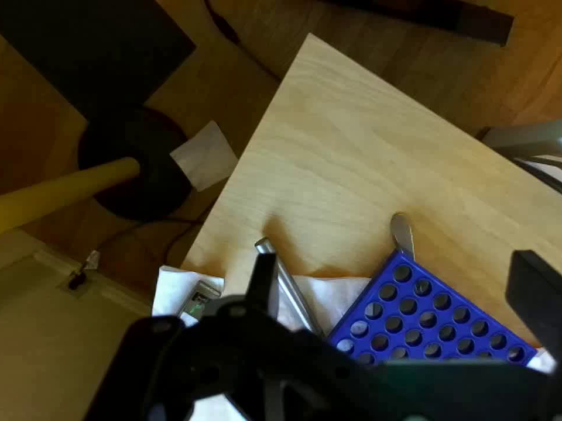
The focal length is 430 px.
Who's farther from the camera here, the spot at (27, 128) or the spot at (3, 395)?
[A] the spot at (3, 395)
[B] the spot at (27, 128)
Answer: [B] the spot at (27, 128)
